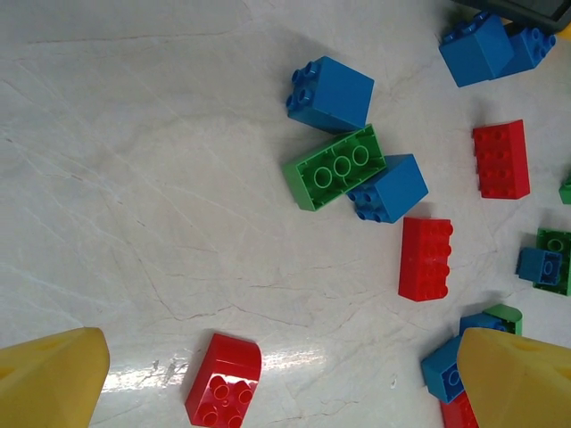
Looking through the camera, how would the red lego at pixel (227,379) have to move, left/right, up/down and forward/back, to end up at the blue brick at pixel (330,100)? Answer: 6.0 cm right, 16.2 cm up, 0.0 cm back
To bring the green brick at pixel (332,169) to the red lego at pixel (227,379), should the robot move it toward the left or the right side of the image? Answer: Left
Is the 2 cm opening of the gripper wide enough for the blue brick at pixel (330,100)? (yes/no) Answer: No
Which vertical direction in the frame gets the green brick at pixel (332,169) over to the red lego at pixel (227,379)? Answer: Down
